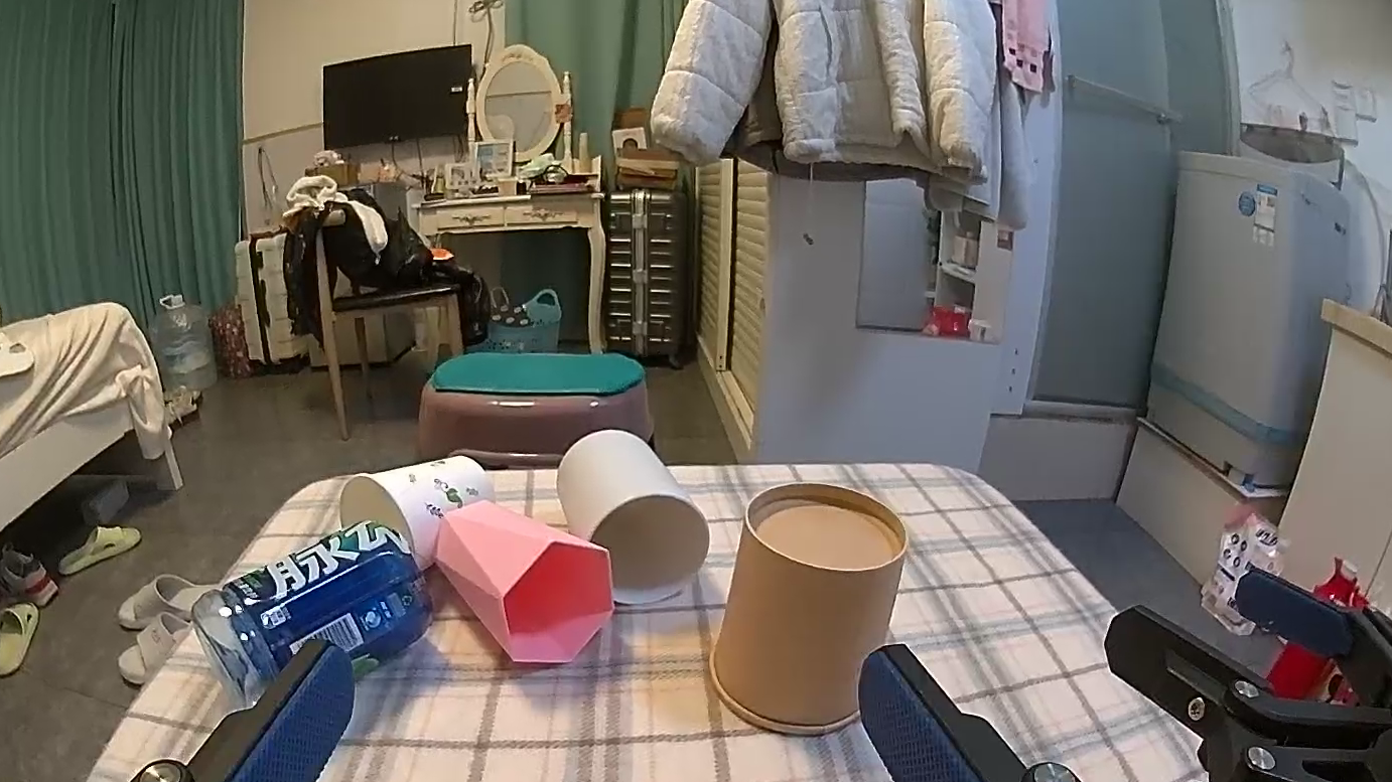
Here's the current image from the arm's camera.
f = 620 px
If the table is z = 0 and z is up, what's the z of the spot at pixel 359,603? 4.9 centimeters
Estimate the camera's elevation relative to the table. 22.1 centimeters
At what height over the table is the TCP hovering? 13.1 centimeters
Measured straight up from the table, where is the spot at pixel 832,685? 2.7 centimeters
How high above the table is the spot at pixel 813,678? 3.1 centimeters
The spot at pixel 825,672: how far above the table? 3.5 centimeters
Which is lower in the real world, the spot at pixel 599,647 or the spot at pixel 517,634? The spot at pixel 599,647
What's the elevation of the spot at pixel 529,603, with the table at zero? 4.0 centimeters
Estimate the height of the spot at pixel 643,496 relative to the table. 6.7 centimeters
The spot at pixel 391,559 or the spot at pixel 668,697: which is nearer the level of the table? The spot at pixel 668,697
